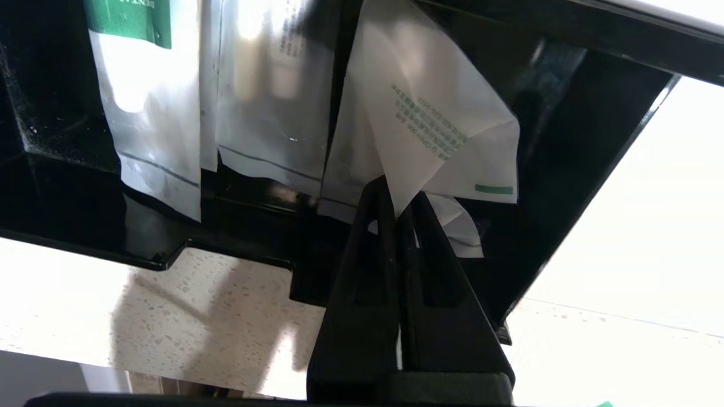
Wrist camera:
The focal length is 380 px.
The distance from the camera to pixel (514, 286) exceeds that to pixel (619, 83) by 28 mm.
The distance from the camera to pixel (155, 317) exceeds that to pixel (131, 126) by 103 mm.
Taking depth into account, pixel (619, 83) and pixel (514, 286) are 71 mm apart.
